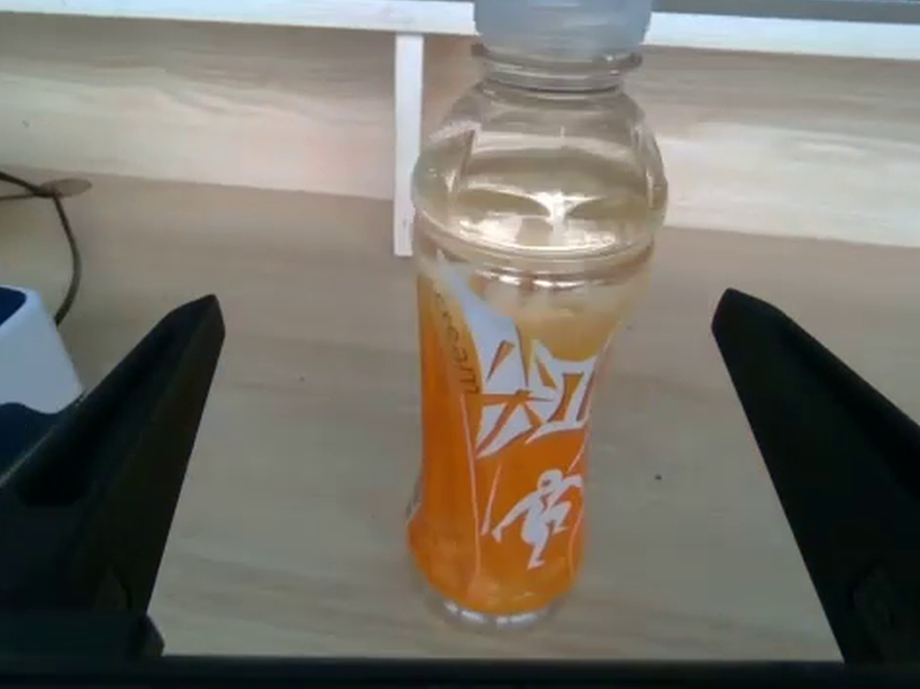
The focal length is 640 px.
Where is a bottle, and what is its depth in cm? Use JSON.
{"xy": [538, 185], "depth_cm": 14.1}
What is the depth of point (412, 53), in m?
0.410
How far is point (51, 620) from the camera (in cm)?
6.1
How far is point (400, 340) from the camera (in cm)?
40.5
